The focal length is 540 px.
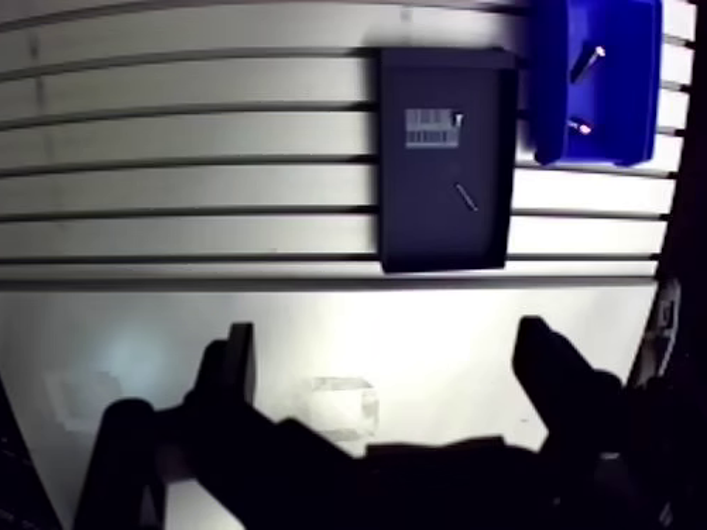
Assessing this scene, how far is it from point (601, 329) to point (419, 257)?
253 mm

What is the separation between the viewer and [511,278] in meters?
0.567

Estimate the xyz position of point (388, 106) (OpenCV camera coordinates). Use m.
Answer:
(0.033, -0.142, 0.472)

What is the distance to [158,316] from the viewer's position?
1.748 ft

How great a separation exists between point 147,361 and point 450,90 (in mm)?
419

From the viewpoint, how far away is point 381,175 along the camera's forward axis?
48.4 cm

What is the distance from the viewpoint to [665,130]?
0.517 m

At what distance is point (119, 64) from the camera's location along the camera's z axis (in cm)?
44.2

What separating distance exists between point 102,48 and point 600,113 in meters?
0.485

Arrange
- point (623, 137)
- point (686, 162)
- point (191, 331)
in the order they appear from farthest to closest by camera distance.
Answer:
point (686, 162)
point (191, 331)
point (623, 137)

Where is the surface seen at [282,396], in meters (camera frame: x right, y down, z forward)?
(-0.077, 0.147, 0.587)

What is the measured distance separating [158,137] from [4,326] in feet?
0.956

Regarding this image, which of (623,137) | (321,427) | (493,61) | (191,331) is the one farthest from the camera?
(321,427)

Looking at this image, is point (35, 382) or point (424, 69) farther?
point (35, 382)

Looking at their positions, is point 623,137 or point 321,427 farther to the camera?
point 321,427

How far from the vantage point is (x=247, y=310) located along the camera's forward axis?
0.539 m

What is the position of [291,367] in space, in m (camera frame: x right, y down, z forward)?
(-0.066, 0.110, 0.572)

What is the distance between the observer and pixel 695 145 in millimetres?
1453

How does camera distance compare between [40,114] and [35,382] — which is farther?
[35,382]

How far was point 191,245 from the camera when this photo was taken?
0.516m

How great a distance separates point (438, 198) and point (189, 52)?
0.268 m

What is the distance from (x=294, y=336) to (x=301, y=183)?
0.159 m

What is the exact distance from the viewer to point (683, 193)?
152.1 cm
